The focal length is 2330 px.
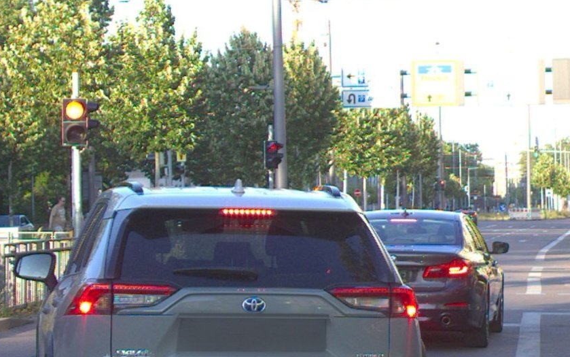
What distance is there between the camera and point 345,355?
34.8 feet

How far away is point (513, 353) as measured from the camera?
2424 cm

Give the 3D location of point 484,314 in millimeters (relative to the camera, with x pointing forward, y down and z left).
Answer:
(24000, 1396, -2056)

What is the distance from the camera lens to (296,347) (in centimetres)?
1062

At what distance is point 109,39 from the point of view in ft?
152

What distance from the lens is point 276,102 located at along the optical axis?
72237mm

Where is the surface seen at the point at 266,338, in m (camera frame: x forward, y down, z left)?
(10.61, 0.73, 0.08)

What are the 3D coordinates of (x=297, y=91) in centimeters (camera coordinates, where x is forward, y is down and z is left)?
(7190, -266, -41)

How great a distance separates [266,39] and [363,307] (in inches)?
2458

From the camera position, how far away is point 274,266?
475 inches

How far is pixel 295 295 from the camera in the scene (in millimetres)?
10576

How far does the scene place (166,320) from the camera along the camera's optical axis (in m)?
10.5

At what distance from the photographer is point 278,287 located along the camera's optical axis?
1061 centimetres
